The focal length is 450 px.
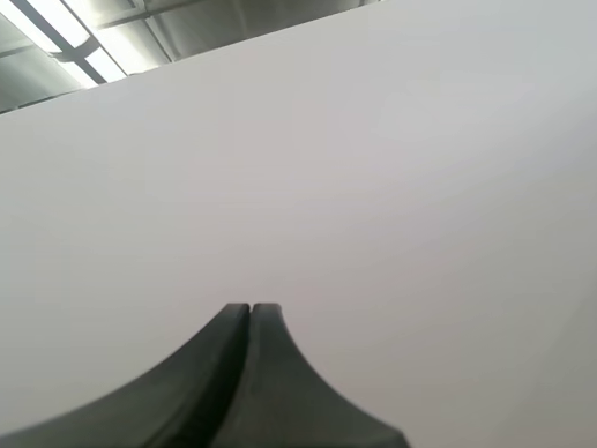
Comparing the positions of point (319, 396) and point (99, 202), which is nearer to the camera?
point (319, 396)

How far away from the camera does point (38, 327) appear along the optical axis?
552 millimetres

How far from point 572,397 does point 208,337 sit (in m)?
0.558

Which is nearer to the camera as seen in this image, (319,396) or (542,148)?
(319,396)

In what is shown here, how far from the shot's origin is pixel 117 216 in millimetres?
555

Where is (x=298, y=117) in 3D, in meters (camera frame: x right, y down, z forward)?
(0.000, -0.134, 0.557)

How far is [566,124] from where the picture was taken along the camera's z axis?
542 millimetres

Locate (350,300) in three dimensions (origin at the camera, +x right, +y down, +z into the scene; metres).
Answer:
(0.061, 0.090, 0.532)

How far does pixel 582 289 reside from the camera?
521 mm

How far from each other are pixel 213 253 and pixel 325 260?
0.135m

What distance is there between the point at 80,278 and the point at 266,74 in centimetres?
34.7

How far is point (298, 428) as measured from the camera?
0.061m

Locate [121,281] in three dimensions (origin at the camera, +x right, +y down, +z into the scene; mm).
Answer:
(-216, 70, 549)

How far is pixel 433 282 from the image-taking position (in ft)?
1.736

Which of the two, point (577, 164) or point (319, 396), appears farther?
point (577, 164)

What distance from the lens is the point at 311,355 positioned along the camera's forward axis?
1.737ft

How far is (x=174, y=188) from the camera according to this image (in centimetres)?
55.3

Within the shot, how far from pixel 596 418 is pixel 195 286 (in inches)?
19.02

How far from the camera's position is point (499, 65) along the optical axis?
1.850ft

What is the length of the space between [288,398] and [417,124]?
0.526 m

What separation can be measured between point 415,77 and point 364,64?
0.067 meters
